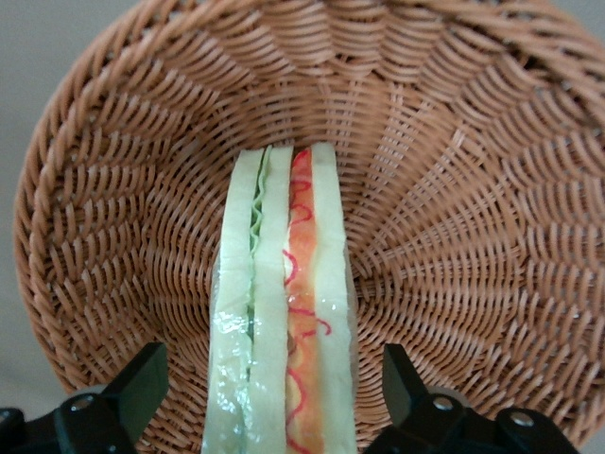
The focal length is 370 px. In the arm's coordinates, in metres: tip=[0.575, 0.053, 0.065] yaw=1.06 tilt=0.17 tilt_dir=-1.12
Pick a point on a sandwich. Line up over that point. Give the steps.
Sandwich: pixel (281, 313)
Spot straight below the gripper: (277, 349)
Error right in the image ~ 0.007 m
Error up in the image ~ 0.031 m
Image right, in the arm's axes = (cos(yaw), sin(yaw)) = (cos(1.06), sin(1.06)) = (0.489, 0.872)
Image up, in the arm's axes = (-sin(yaw), cos(yaw)) = (-0.872, 0.489)
Move = error right * image right + error up * image up = 0.007 * (0.489, 0.872) + 0.031 * (-0.872, 0.489) = (-0.024, 0.021) m
New position = tip + move = (0.575, 0.053) + (-0.024, 0.021) = (0.551, 0.074) m
Length of the move = sqrt((-0.024)**2 + 0.021**2) = 0.032 m
Already lined up (within 0.02 m)? 0.032 >= 0.02, so no
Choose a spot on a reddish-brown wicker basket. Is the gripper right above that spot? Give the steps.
Reddish-brown wicker basket: pixel (454, 189)
Spot straight below the gripper: (277, 349)
Error right in the image ~ 0.085 m
Error up in the image ~ 0.063 m
Image right, in the arm's axes = (cos(yaw), sin(yaw)) = (cos(1.06), sin(1.06)) = (0.489, 0.872)
Image up, in the arm's axes = (-sin(yaw), cos(yaw)) = (-0.872, 0.489)
Move = error right * image right + error up * image up = 0.085 * (0.489, 0.872) + 0.063 * (-0.872, 0.489) = (-0.013, 0.105) m
New position = tip + move = (0.575, 0.053) + (-0.013, 0.105) = (0.562, 0.158) m
Length of the move = sqrt((-0.013)**2 + 0.105**2) = 0.106 m
Lined up (within 0.02 m)? 0.106 >= 0.02, so no
